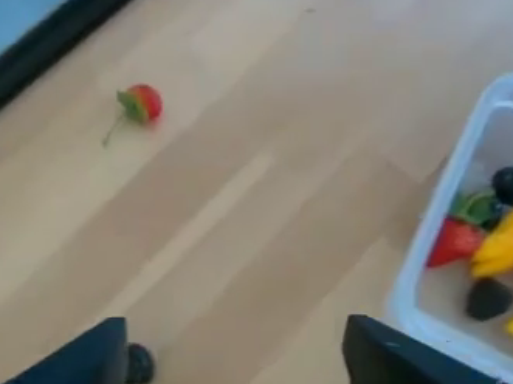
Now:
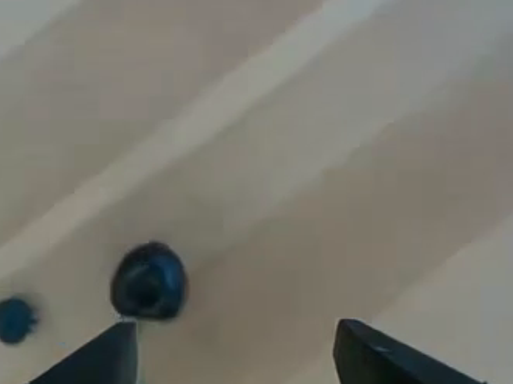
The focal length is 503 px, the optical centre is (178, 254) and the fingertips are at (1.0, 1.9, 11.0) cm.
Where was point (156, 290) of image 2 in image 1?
[137, 367]
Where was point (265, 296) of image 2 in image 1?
[200, 367]
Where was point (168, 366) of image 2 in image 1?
out of view
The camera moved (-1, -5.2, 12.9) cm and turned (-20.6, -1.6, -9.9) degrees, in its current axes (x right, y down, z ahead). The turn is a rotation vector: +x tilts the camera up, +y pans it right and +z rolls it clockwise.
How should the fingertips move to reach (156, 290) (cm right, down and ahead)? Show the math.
Match in image 1: (137, 367)
Lens distortion: small
Corrected for the turn = (137, 367) rotated by (20.6, 1.6, 9.9) degrees = (149, 177)
Disparity in y = 177 - 290 = -113 px
Pixels from centre = 177 - 254 = -77 px
Depth = (focal length · move down - pixels from centre · move ahead) / disparity = (503 · (-5.2) - (-77) · 12.9) / (-113) = (-2615.6 - (-993.3)) / (-113) = -1622.3 / (-113) = 14.4 cm
Right of the camera = (x - centre x) · depth / focal length = (156 - 178) · 14.4 / 503 = -0.6 cm
Down from the camera = (y - centre y) · depth / focal length = (290 - 254) · 14.4 / 503 = 1.0 cm
Offset = (right, down, depth) - fingertips = (-0.6, 1.0, 14.4) - (1.0, 1.9, 11.0) = (-1.6, -0.9, 3.4) cm
Is that point where the fingertips would close? no
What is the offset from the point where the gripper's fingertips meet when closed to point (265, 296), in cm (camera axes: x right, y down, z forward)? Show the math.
Match in image 1: (200, 367)
Lens distortion: small
Corrected for the turn = (200, 367) rotated by (20.6, 1.6, 9.9) degrees = (210, 188)
Disparity in y = 188 - 296 = -108 px
Pixels from centre = 188 - 254 = -66 px
Depth = (focal length · move down - pixels from centre · move ahead) / disparity = (503 · (-5.2) - (-66) · 12.9) / (-108) = (-2615.6 - (-851.4)) / (-108) = -1764.2 / (-108) = 16.3 cm
Right of the camera = (x - centre x) · depth / focal length = (265 - 178) · 16.3 / 503 = 2.8 cm
Down from the camera = (y - centre y) · depth / focal length = (296 - 254) · 16.3 / 503 = 1.4 cm
Offset = (right, down, depth) - fingertips = (2.8, 1.4, 16.3) - (1.0, 1.9, 11.0) = (1.8, -0.5, 5.3) cm
Is that point where the fingertips would close? no
